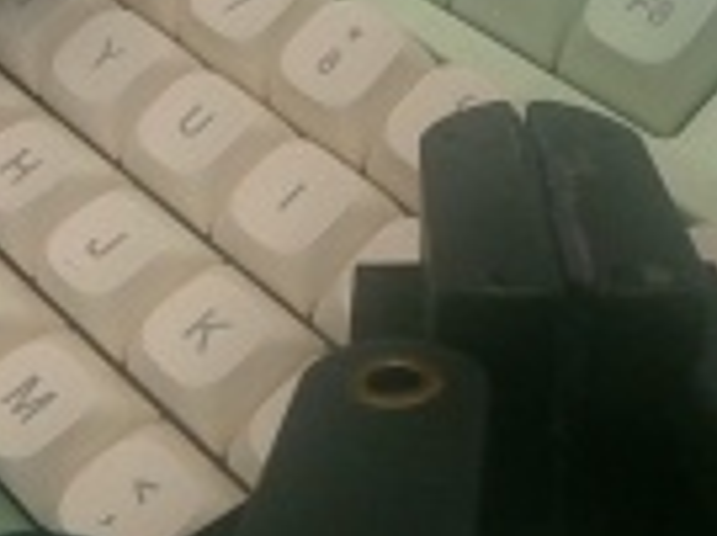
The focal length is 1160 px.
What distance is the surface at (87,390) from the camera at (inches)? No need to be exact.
5
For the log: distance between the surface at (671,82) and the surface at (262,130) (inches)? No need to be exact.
2
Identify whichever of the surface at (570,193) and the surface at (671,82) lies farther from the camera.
surface at (671,82)
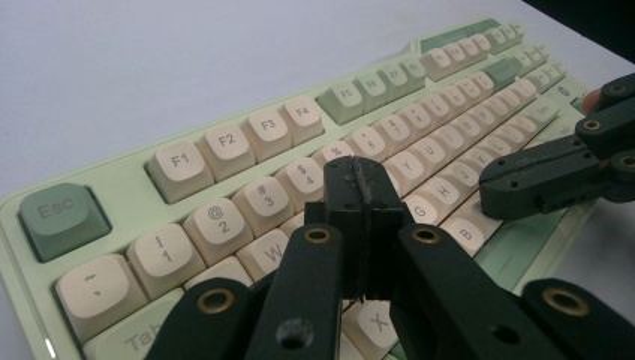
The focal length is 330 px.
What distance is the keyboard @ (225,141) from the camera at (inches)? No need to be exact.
5
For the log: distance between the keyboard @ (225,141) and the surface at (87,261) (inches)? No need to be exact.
2
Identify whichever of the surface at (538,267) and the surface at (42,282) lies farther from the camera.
surface at (538,267)
